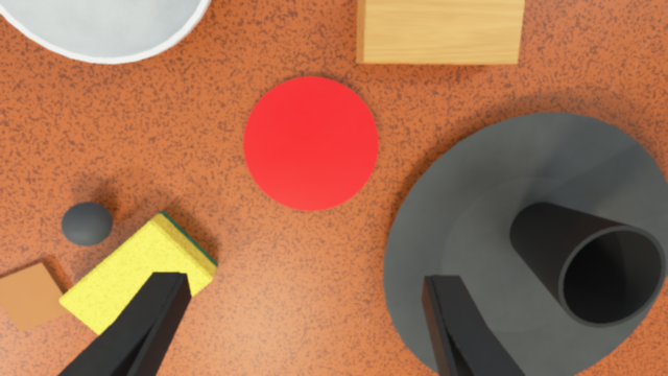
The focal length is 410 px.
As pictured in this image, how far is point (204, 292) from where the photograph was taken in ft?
1.105

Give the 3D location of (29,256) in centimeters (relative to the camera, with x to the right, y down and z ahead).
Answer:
(-23.3, 5.2, 31.7)

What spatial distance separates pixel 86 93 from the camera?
0.290 metres

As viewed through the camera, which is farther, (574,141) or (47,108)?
(574,141)

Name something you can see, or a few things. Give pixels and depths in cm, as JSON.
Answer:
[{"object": "coaster", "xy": [310, 143], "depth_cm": 30.8}, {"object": "ball", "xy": [87, 224], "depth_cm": 28.3}, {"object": "cup", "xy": [597, 269], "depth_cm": 30.7}, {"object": "block", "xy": [438, 31], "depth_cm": 26.3}, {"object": "sponge", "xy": [134, 268], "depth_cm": 29.9}, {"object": "plate", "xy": [481, 216], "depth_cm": 33.5}]

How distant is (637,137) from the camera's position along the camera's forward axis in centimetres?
33.3

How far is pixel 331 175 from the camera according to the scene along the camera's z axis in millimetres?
316

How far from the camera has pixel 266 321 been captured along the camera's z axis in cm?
34.9

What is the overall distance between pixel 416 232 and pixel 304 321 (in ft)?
0.403

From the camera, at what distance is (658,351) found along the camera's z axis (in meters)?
0.392

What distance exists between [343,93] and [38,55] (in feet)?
0.690

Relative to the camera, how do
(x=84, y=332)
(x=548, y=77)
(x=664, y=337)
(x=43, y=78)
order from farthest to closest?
(x=664, y=337)
(x=84, y=332)
(x=548, y=77)
(x=43, y=78)

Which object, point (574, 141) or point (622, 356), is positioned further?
point (622, 356)

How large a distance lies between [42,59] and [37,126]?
4.7 centimetres

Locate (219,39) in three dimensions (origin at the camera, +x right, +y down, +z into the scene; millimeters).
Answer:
(-80, -104, 288)

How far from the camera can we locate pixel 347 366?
0.367 meters

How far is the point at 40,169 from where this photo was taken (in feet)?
0.986

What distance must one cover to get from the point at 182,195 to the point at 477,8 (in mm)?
244
